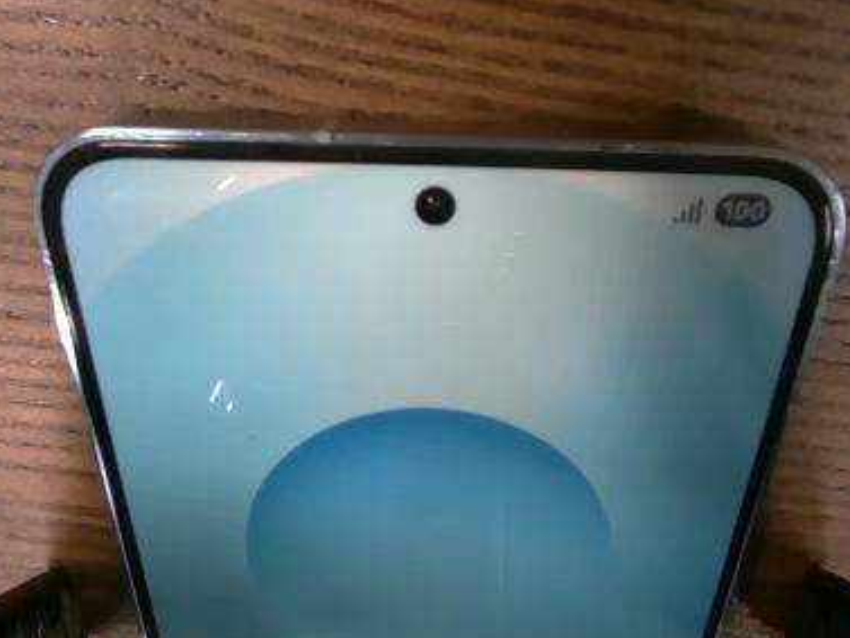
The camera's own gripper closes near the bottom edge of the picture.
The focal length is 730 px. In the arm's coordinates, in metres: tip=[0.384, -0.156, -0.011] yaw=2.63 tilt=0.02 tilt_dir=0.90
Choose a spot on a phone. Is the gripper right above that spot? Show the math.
Phone: pixel (438, 346)
Spot straight below the gripper: (435, 609)
Error right in the image ≈ 0.000 m
Error up in the image ≈ 0.041 m
Image right, in the arm's axes = (cos(yaw), sin(yaw)) = (cos(2.63), sin(2.63)) = (-0.872, 0.490)
Image up, in the arm's axes = (-sin(yaw), cos(yaw)) = (-0.490, -0.872)
Move = error right * image right + error up * image up = 0.000 * (-0.872, 0.490) + 0.041 * (-0.490, -0.872) = (-0.020, -0.036) m
Target = tip + move = (0.384, -0.156) + (-0.020, -0.036) = (0.364, -0.192) m
Distance to move = sqrt((-0.020)^2 + (-0.036)^2) = 0.041 m
Lined up (within 0.02 m)? 0.041 >= 0.02, so no
